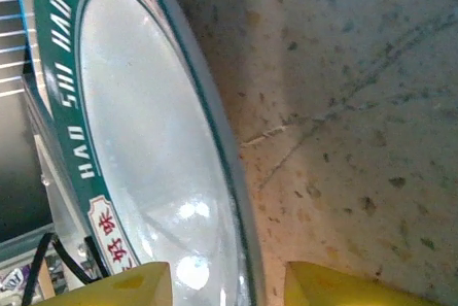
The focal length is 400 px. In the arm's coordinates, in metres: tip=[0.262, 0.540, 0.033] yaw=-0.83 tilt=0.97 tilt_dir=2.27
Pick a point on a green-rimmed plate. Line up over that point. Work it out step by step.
Green-rimmed plate: at (148, 190)
Spot straight below the gripper: (286, 251)
Offset right in the image ≈ -0.077 m
Offset up in the image ≈ -0.020 m, after correcting for the viewing angle (in raw pixels, the point is above the landing spot)
Image right, in the arm's axes = (cos(yaw), sin(yaw)) = (cos(-0.83), sin(-0.83)) = (0.675, -0.738)
Image up, in the arm's axes = (-sin(yaw), cos(yaw)) = (0.738, 0.675)
Move = offset right × image right + offset up × image up = -0.077 × (0.675, -0.738) + (-0.020) × (0.738, 0.675) = (-0.067, 0.043) m
Target = tip + move = (0.262, 0.540) + (-0.067, 0.043) = (0.195, 0.583) m
Distance to move = √((-0.067)² + 0.043²) = 0.080 m
Lined up to begin with (within 0.02 m)? 0.080 ≥ 0.02, so no
